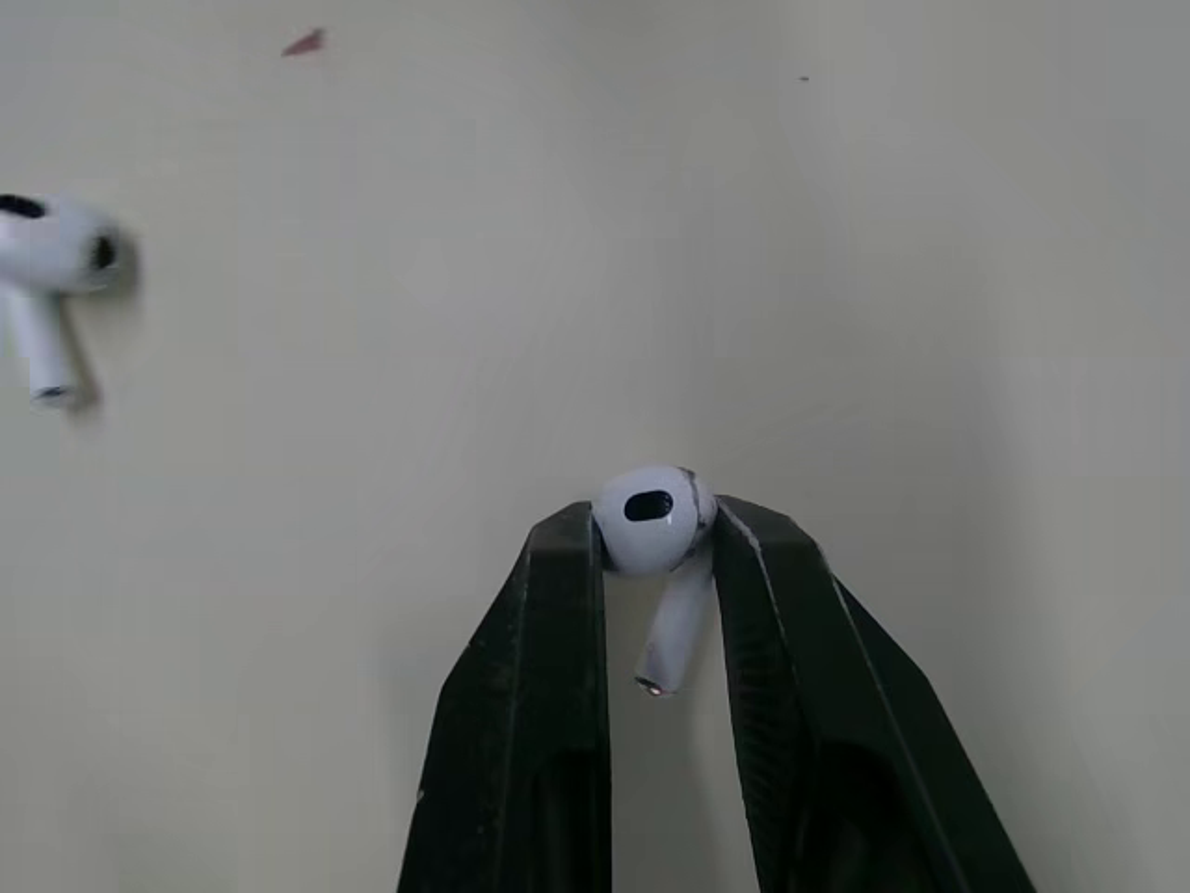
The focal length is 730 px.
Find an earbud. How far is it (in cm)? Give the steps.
Position in the image: (60, 246)
Edges: (61, 199), (61, 404)
Apparent span = 404 - 199 = 205 px
True span ≈ 3.3 cm
Distance = focal length × true span / apparent span = 730 × 3.3 / 205 = 11.8 cm
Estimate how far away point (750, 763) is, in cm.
7.6
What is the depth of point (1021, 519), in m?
0.109
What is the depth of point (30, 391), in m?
0.119
